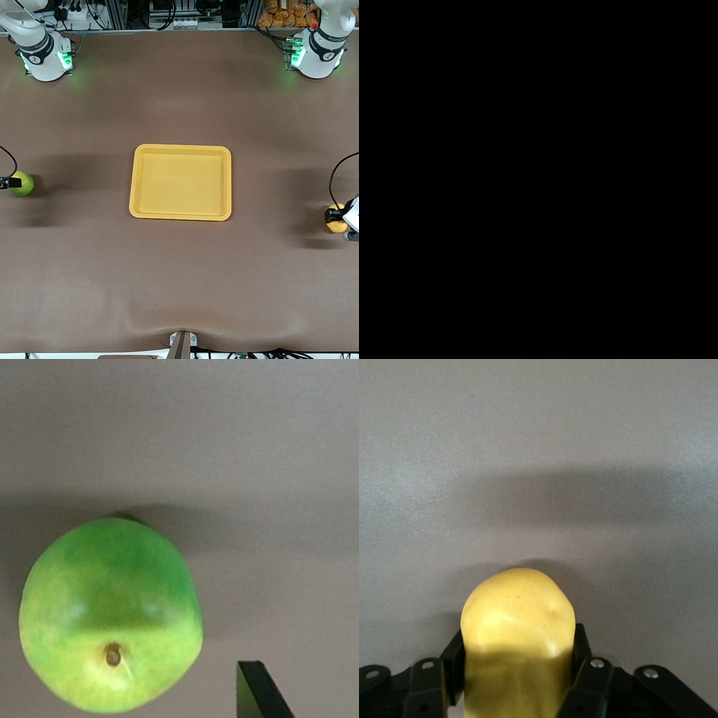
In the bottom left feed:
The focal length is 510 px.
The span of the apple at pixel [111, 623] from edge to edge is 3.2 inches.
The z-distance from the camera to the apple at pixel [111, 623] is 7.9 inches.
